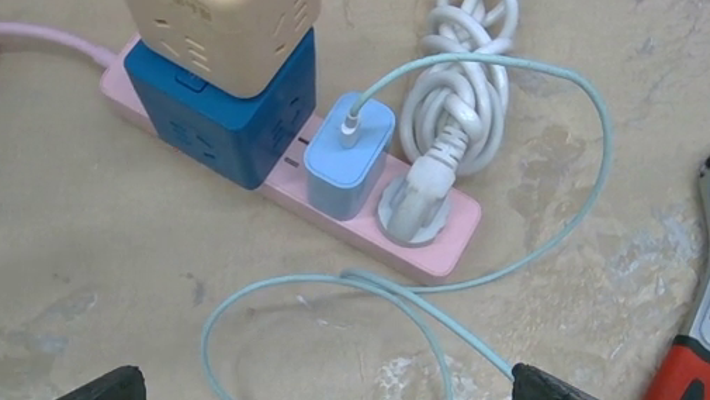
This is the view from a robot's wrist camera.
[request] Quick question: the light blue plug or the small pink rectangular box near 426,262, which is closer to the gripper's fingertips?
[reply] The light blue plug
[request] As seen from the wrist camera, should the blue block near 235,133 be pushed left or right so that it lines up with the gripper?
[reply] Right
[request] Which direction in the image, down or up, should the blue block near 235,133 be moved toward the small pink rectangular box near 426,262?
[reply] Down
